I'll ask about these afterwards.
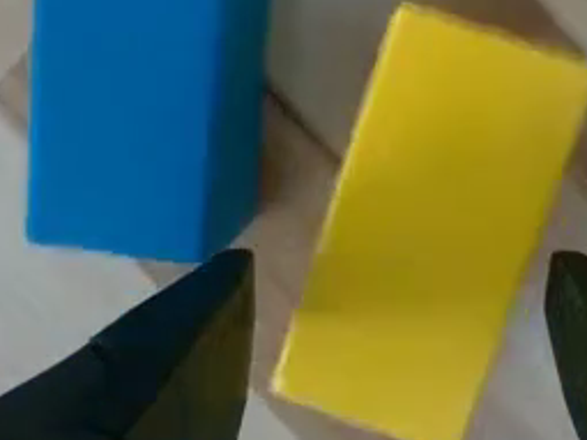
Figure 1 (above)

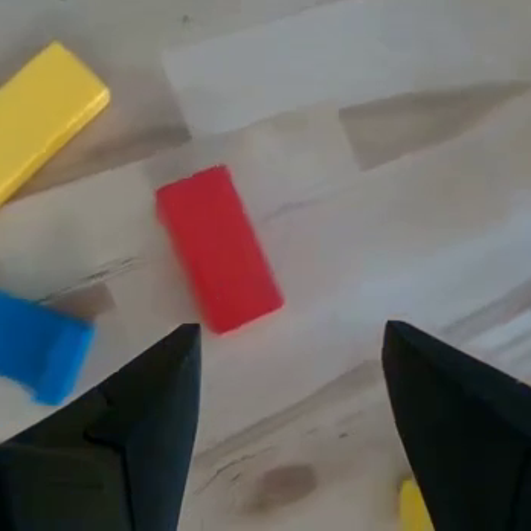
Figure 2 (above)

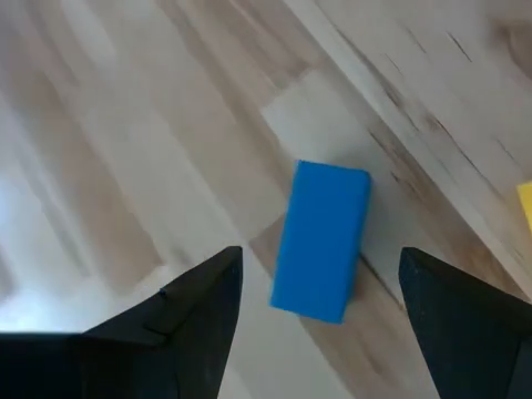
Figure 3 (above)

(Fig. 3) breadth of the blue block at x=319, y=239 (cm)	3.1
